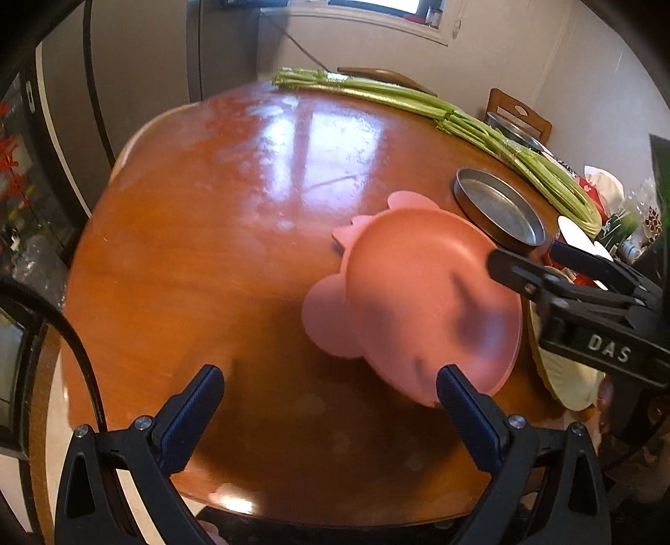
[request] Please report how much more distance separates the camera from the surface at column 287, row 291 than from the surface at column 226, row 489. Measure in mm. Roughly is fine. Use a full sentence.
[reply] From the camera, the surface at column 287, row 291 is more distant than the surface at column 226, row 489 by 68 millimeters.
[request] Does the surface at column 146, row 410 appear closer to the camera than the surface at column 329, row 249 in this picture?
[reply] Yep
[request] In this image, which is closer: the surface at column 258, row 223 or the surface at column 367, row 284? Use a full sentence.
[reply] Weighing the surface at column 258, row 223 against the surface at column 367, row 284 for camera distance, the nearer is the surface at column 367, row 284.
[request] Find the depth of the surface at column 152, row 405. Measure in mm. Roughly is fine. Use a full sentence.
[reply] The distance between the lens and the surface at column 152, row 405 is 112 millimeters.
[request] What's the length of the vector from the surface at column 146, row 410 to the surface at column 258, row 223, in mm? Roughly is fine. Use a full sentence.
[reply] The vector from the surface at column 146, row 410 to the surface at column 258, row 223 has a length of 157 millimeters.
[request] So how far is the surface at column 226, row 489 from the surface at column 329, row 249, in mm? Roughly is fine. Use a full sentence.
[reply] The surface at column 226, row 489 and the surface at column 329, row 249 are 172 millimeters apart.
